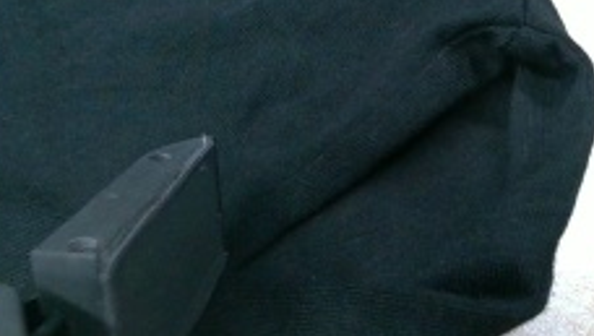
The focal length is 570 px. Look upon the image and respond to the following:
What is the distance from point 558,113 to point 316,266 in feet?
0.165

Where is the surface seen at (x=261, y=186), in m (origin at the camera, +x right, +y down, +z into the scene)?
(-0.006, 0.003, 0.101)

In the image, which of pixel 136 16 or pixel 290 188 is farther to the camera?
pixel 136 16

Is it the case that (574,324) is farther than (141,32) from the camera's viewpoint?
No

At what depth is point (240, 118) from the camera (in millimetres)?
113

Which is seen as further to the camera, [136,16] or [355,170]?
[136,16]

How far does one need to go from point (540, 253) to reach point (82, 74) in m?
0.101

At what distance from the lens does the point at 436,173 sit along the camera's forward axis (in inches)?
3.85

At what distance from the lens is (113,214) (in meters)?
0.072

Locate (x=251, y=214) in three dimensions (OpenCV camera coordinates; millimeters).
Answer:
(-7, 8, 100)

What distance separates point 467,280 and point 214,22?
0.256ft

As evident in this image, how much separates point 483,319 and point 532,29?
0.056m

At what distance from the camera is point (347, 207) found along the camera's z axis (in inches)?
3.87

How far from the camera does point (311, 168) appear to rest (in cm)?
10.0

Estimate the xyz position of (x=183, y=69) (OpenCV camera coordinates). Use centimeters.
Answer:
(-2.3, -2.1, 12.4)

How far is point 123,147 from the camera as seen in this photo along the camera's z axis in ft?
0.380

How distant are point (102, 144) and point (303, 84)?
0.133 feet

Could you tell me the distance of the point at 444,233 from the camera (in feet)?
0.300

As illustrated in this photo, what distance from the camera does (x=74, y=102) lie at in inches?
4.92

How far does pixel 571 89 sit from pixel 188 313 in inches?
2.92

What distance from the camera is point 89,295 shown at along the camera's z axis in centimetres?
6.5
